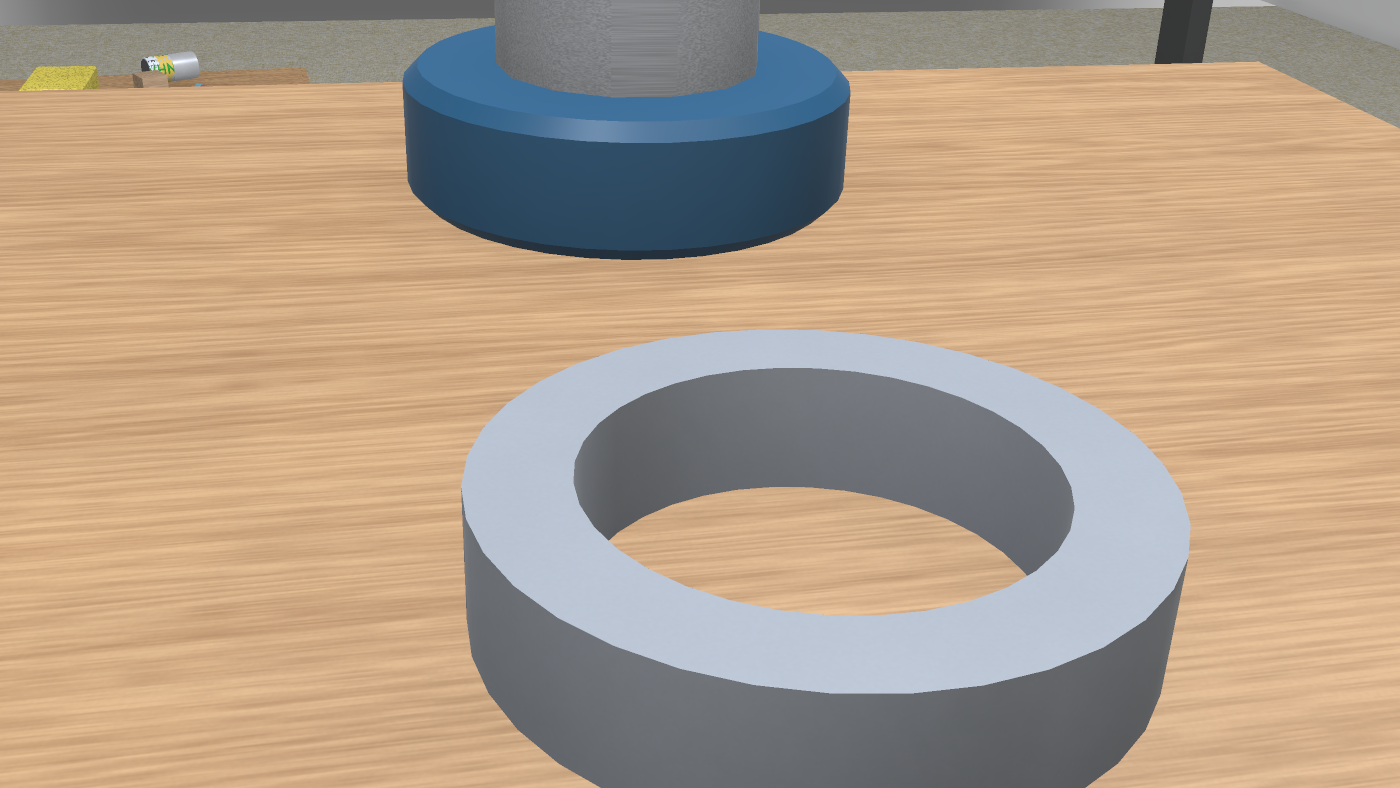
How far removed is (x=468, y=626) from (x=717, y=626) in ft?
0.173

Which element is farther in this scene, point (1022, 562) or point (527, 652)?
point (1022, 562)

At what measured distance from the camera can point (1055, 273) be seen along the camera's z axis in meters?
0.380

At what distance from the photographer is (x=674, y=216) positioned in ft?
1.218

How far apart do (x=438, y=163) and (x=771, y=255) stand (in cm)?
8.7

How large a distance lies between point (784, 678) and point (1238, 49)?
4687 millimetres

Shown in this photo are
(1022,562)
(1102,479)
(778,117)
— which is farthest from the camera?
(778,117)

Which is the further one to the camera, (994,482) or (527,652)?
(994,482)

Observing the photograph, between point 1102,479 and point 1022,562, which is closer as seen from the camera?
point 1102,479

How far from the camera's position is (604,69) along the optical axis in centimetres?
37.9

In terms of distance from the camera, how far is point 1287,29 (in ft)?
15.567

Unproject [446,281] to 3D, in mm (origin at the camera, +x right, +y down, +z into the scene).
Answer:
(-60, -27, 363)

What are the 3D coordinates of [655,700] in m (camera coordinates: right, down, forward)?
(-0.006, 0.039, 0.194)

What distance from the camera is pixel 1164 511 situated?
228mm

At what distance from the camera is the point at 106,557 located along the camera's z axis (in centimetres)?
25.2

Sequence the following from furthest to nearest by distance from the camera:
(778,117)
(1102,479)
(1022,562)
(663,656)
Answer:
1. (778,117)
2. (1022,562)
3. (1102,479)
4. (663,656)

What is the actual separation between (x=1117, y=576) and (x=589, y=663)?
0.074 meters

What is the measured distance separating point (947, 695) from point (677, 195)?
203mm

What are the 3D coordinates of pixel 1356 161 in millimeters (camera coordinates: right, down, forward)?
(202, -72, 472)

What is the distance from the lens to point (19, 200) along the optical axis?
40.3 centimetres

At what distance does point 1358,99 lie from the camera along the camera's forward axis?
4.018 m

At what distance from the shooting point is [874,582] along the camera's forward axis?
252 millimetres
